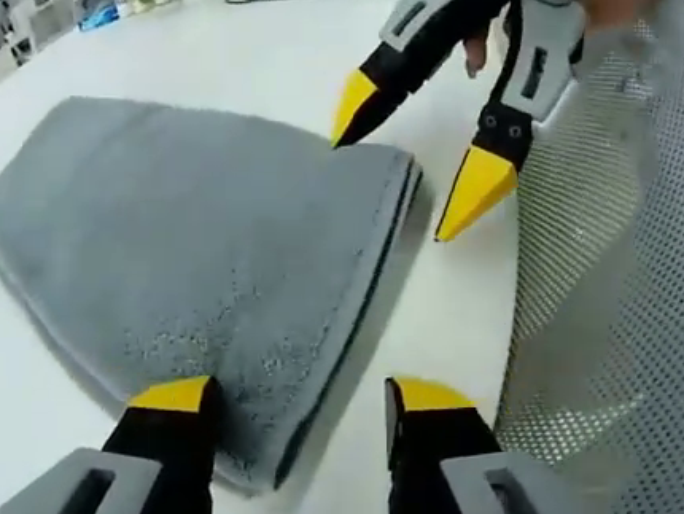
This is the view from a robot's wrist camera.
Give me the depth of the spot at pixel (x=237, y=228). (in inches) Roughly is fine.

6

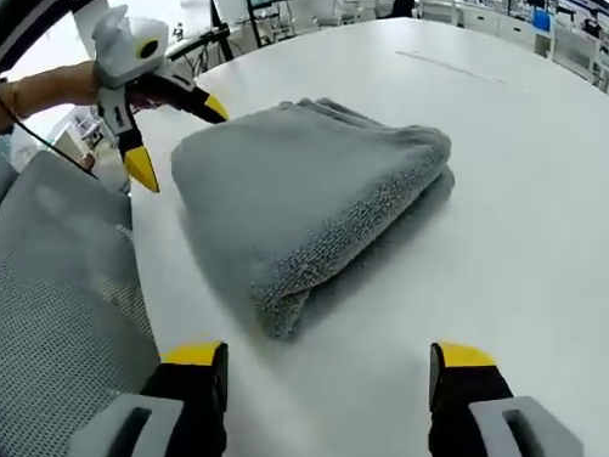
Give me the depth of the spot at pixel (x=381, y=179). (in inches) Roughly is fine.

6

